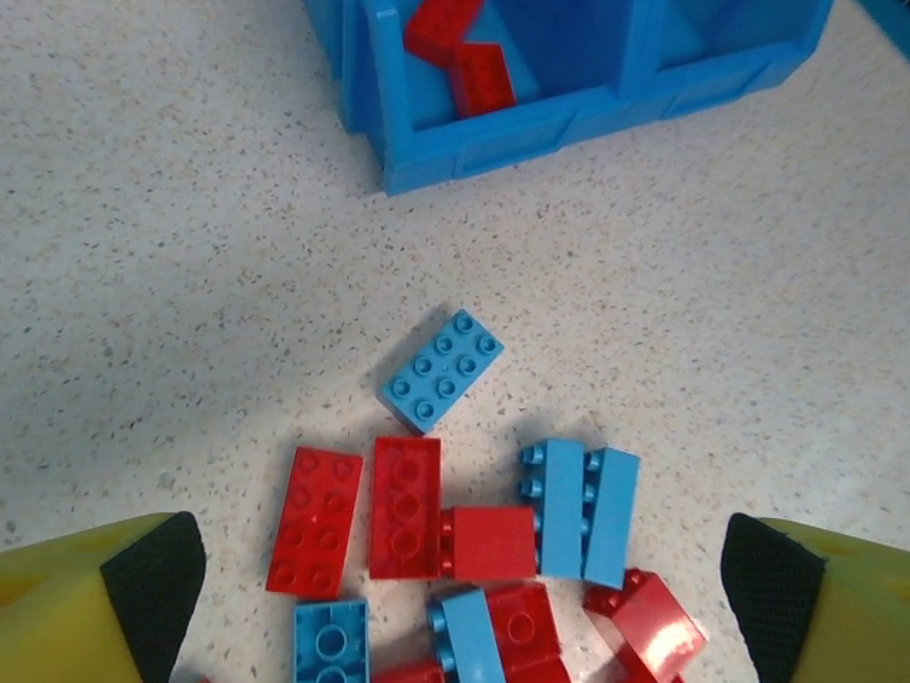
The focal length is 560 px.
Query: To stop the red lego at (317, 515) from being pushed sideways into the light blue brick at (550, 484), which side of the red lego at (317, 515) should a stopper go on, right or left, as the camera sees it?
A. left
B. right
Result: B.
Query: Pushing it toward the image centre, which direction does the red lego at (317, 515) go: left or right?
A. left
B. right
Result: B.
